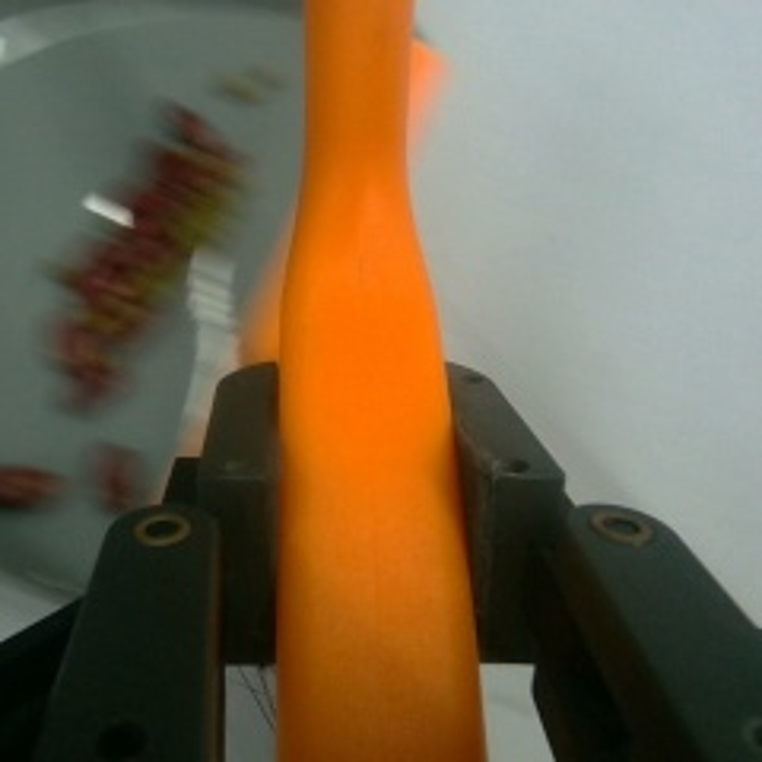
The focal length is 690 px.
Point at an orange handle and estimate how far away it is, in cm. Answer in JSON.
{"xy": [379, 674], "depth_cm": 7.1}
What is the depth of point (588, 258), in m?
0.180
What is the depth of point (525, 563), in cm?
7.7
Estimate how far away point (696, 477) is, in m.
0.158
